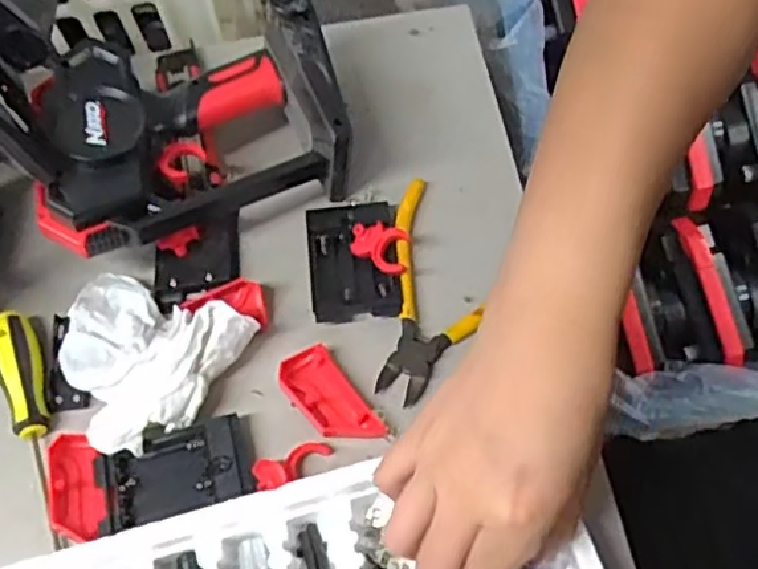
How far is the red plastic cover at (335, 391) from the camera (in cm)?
42.6
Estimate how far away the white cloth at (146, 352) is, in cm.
43.0
